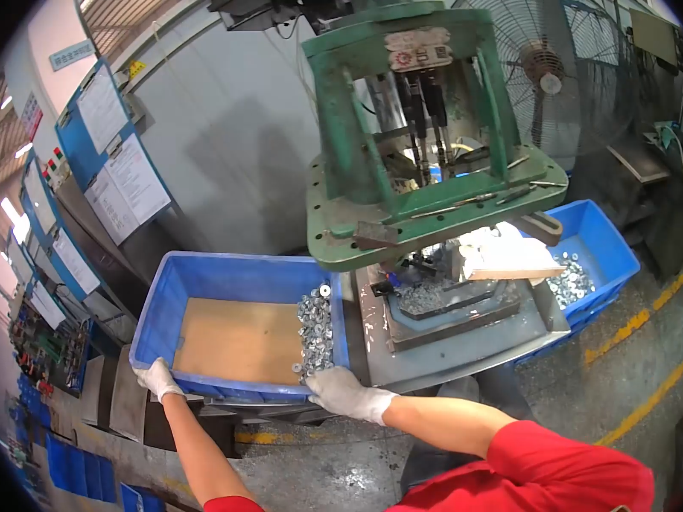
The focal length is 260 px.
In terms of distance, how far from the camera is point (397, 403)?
1.252 ft

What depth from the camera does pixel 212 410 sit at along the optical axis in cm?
92.1

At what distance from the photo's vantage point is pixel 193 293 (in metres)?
0.782

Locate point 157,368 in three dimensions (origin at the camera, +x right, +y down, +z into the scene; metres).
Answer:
(-0.382, 0.227, 0.403)

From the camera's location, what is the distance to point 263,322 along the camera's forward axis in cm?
85.1

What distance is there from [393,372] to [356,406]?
0.145 metres

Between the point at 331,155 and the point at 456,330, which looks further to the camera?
the point at 456,330

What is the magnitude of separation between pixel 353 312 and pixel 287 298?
0.292 m

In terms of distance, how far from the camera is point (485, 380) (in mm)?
572

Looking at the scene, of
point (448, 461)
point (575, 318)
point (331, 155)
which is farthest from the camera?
point (575, 318)

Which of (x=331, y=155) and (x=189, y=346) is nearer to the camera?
(x=331, y=155)

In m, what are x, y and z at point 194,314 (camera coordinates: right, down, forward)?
(-0.488, 0.191, 0.756)

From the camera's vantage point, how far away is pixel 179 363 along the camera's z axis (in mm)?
659

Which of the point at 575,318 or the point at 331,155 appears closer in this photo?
the point at 331,155

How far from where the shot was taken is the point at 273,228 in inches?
65.08

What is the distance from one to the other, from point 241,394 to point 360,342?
1.137 feet

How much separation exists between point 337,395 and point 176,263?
59.7cm

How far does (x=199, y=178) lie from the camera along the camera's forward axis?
1.296m

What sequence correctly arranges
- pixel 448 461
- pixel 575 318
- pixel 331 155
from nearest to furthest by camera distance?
pixel 331 155
pixel 448 461
pixel 575 318

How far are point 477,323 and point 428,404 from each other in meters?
0.216

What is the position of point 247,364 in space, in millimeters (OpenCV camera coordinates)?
(-314, 356, 772)

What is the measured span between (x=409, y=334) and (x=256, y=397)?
431 mm

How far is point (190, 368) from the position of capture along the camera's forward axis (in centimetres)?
67.7
